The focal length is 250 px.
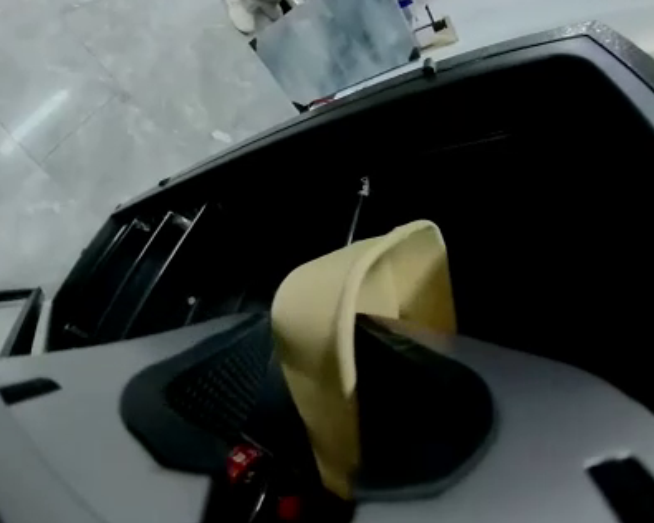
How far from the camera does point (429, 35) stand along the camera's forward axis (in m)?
0.874

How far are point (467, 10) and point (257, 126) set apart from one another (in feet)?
5.146

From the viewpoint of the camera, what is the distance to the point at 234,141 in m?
1.006

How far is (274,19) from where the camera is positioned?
102.0cm

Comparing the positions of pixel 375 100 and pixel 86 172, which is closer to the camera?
pixel 375 100

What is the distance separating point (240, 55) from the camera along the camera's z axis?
3.133 feet

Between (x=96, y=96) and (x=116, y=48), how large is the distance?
0.222 m

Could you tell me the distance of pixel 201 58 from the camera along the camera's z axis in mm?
795

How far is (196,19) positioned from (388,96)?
4.363 ft

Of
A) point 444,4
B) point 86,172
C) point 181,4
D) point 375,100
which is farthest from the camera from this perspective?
point 444,4

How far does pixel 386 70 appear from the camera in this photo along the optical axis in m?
0.989

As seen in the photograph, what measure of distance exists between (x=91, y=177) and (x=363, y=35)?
127.8 cm

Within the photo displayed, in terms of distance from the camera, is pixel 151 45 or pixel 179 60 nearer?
pixel 151 45

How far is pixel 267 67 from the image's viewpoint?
3.669 feet

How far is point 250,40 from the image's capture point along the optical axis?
98.4 cm

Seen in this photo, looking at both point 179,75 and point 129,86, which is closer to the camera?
point 129,86

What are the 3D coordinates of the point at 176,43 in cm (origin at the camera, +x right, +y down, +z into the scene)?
(-65.0, -89.0, 68.8)

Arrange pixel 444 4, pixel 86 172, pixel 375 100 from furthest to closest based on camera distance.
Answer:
pixel 444 4 → pixel 86 172 → pixel 375 100

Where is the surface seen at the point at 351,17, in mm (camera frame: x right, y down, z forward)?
(135, -1091, 791)

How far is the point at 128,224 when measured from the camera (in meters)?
0.582

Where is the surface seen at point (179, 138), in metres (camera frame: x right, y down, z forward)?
(-0.582, -0.458, 0.798)

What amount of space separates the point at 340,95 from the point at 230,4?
809mm

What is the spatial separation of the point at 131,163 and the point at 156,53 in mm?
485
